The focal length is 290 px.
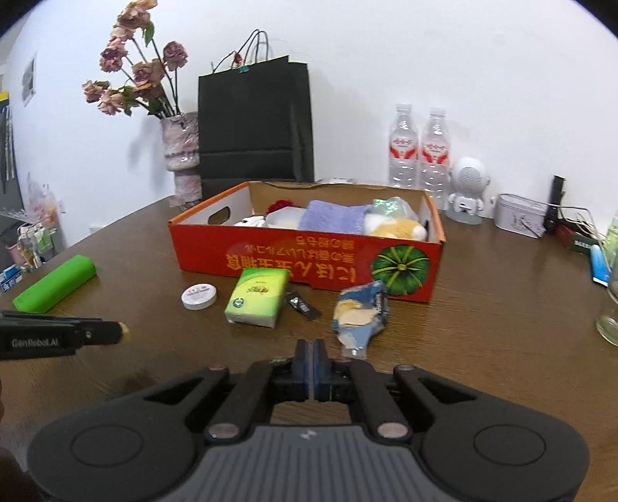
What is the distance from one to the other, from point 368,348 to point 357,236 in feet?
0.35

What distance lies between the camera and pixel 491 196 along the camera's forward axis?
0.53 metres

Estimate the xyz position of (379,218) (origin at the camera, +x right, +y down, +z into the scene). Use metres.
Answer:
(0.092, -0.079, 0.370)

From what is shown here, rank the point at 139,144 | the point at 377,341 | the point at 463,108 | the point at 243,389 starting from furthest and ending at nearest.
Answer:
the point at 139,144 > the point at 463,108 > the point at 377,341 > the point at 243,389

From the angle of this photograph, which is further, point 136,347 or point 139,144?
point 139,144

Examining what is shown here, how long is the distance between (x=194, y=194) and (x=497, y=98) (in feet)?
2.50

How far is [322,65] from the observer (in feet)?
1.69

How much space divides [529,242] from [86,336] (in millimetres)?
646

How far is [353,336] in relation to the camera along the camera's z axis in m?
0.23

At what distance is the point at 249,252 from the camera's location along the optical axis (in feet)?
1.04

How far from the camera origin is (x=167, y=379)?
0.692ft

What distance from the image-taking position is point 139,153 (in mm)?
816

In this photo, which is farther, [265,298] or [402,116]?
[402,116]

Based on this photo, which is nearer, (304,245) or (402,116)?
(304,245)

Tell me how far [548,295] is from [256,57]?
0.76 m

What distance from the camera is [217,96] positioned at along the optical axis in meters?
0.53

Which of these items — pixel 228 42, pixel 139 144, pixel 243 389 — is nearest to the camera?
pixel 243 389

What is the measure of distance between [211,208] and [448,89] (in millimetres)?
527

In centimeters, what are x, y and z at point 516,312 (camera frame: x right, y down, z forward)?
(23.6, 4.0, 26.6)

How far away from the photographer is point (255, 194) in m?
0.53

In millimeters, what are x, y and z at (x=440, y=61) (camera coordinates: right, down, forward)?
(269, -450, 424)

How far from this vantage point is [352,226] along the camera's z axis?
0.37m

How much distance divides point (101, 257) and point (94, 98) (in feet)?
1.72
